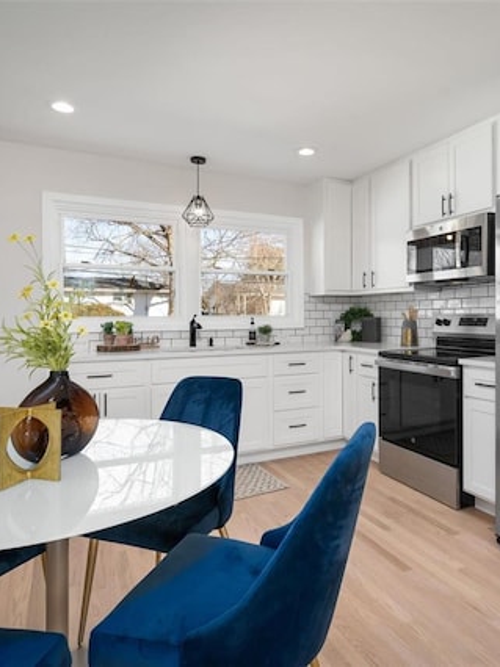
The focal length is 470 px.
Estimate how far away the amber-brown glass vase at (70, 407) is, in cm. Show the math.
Edge pixels: (20, 458), (88, 391)
Actual size ~ 29.1 cm
Apparent size = sqrt((88 - 20)**2 + (458 - 391)**2) = 95 px
Depth = focal length * actual size / apparent size = 470 * 29.1 / 95 = 144.0 cm
